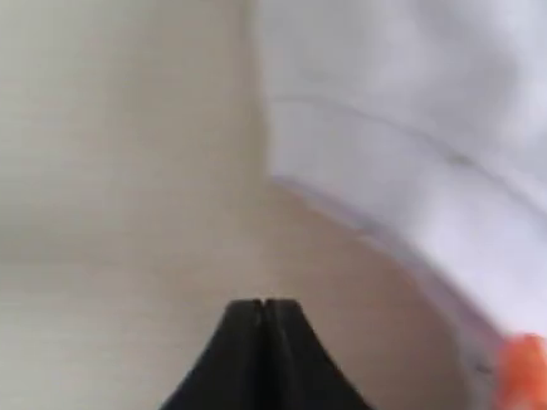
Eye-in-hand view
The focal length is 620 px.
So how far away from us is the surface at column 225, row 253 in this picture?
15.8 cm.
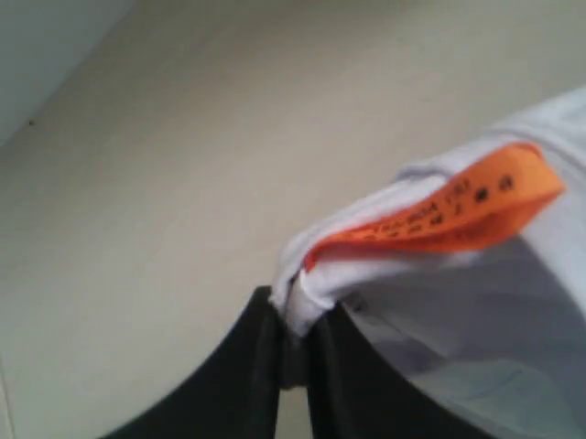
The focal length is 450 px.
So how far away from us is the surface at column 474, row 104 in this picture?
26.7 cm.
